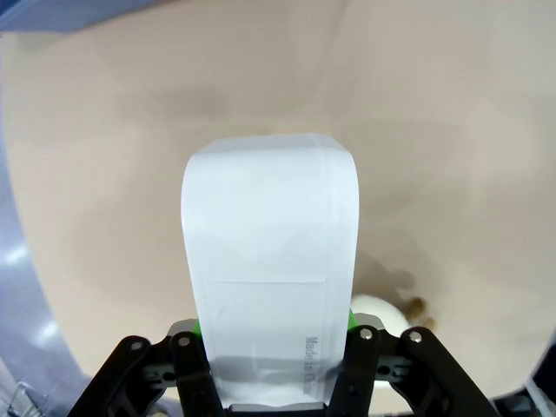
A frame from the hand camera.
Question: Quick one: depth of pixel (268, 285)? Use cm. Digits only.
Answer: 8.5

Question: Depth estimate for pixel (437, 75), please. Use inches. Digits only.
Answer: 7.1

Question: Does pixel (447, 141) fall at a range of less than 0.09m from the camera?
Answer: Nope.

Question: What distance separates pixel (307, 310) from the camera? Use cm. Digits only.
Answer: 8.7

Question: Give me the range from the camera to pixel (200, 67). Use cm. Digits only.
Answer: 19.8

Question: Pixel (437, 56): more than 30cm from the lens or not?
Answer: Nope.

